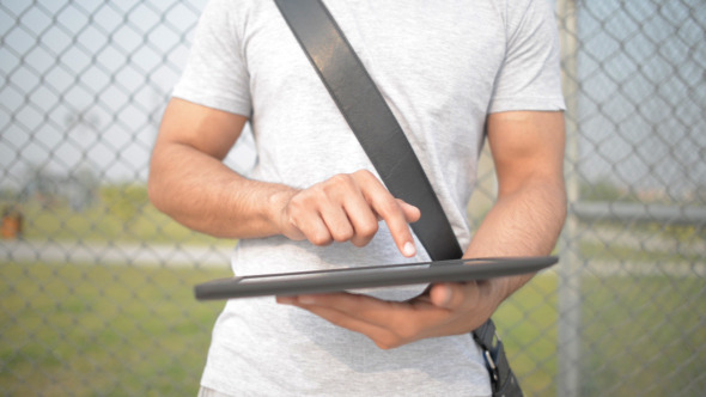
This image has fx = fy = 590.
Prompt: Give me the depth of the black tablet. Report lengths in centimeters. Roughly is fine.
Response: 40

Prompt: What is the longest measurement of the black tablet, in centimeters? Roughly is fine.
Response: 25

